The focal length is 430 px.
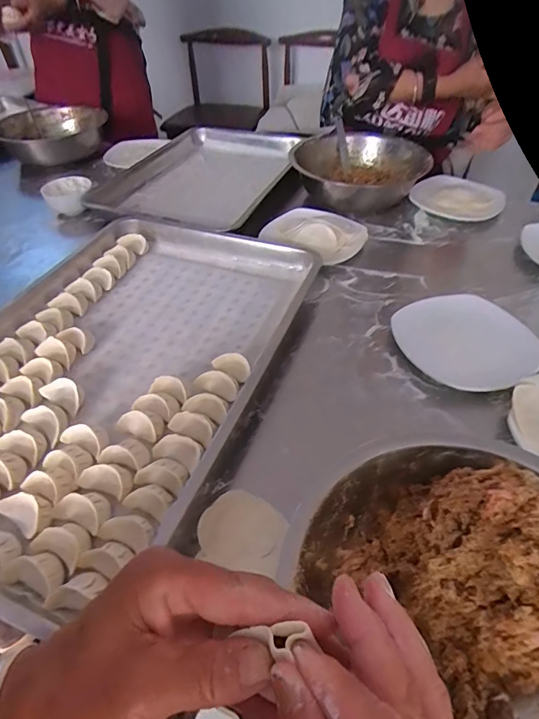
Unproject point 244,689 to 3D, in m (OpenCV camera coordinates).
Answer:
(-0.010, 0.137, 0.178)

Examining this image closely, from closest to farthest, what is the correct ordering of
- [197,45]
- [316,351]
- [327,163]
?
1. [316,351]
2. [327,163]
3. [197,45]

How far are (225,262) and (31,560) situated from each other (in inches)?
20.89

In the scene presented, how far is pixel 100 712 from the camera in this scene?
16.2 cm

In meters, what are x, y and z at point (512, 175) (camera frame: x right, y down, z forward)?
(1.102, -0.835, 1.945)

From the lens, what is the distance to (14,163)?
1.12 m

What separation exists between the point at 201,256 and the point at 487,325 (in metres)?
0.48

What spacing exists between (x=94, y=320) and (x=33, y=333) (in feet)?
0.28

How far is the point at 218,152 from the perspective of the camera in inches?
43.94

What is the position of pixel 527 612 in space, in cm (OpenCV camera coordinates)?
(17.5, 17.1, 29.1)

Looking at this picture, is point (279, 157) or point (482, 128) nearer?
point (482, 128)

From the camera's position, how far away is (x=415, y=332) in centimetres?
59.1

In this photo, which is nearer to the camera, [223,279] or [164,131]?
[223,279]

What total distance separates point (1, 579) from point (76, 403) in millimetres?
203

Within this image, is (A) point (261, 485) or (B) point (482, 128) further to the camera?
(B) point (482, 128)

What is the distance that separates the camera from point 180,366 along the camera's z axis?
1.944 ft

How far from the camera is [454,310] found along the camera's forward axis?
23.40 inches

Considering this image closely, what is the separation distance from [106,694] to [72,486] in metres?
0.32

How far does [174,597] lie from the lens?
188 millimetres

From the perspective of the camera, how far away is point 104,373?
23.13 inches

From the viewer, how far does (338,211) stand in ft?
2.94

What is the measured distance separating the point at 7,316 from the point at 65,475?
319 millimetres

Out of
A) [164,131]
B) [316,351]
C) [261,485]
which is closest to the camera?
[261,485]
